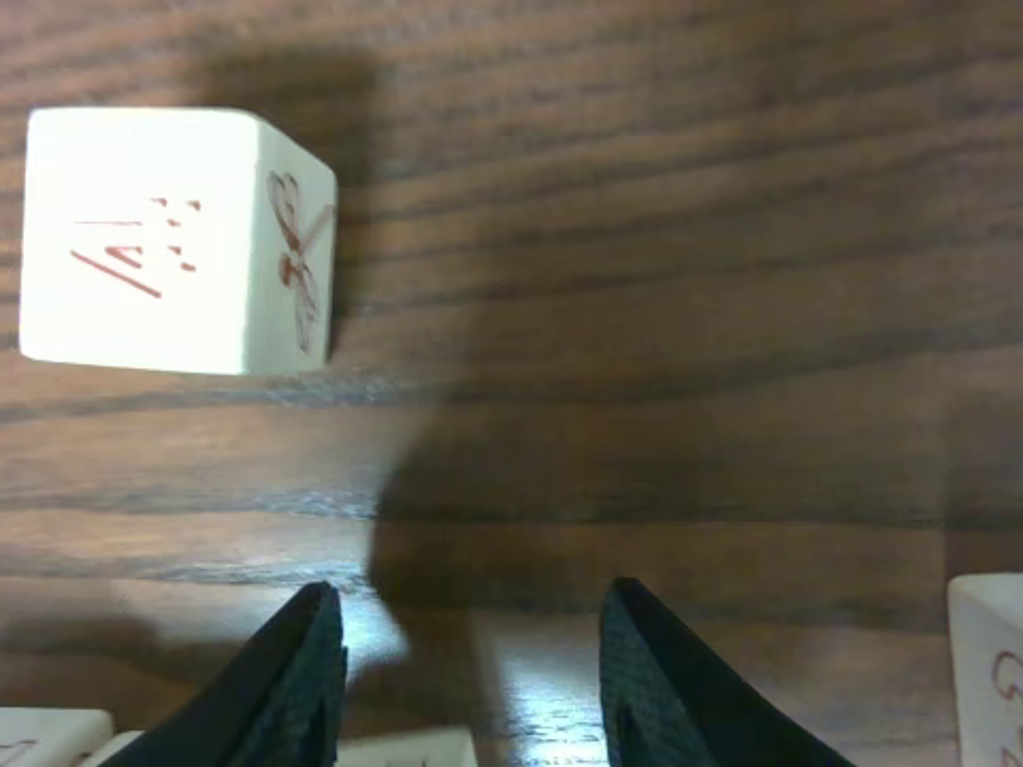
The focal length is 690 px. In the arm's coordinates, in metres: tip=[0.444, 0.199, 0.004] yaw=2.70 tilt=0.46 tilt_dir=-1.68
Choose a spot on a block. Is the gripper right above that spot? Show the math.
Block: pixel (177, 199)
Where the gripper would land: (475, 604)
Gap right in the image ~ -0.030 m
Gap up in the image ~ 0.056 m
Image right, in the arm's axes = (cos(yaw), sin(yaw)) = (cos(2.70), sin(2.70)) = (-0.904, 0.427)
Image up, in the arm's axes = (-sin(yaw), cos(yaw)) = (-0.427, -0.904)
Move = gap right * image right + gap up * image up = -0.030 * (-0.904, 0.427) + 0.056 * (-0.427, -0.904) = (0.003, -0.063) m
Target = tip + move = (0.444, 0.199) + (0.003, -0.063) = (0.447, 0.136) m
Distance to move = sqrt(0.003**2 + (-0.063)**2) = 0.063 m
Lined up (within 0.02 m)? 0.063 >= 0.02, so no
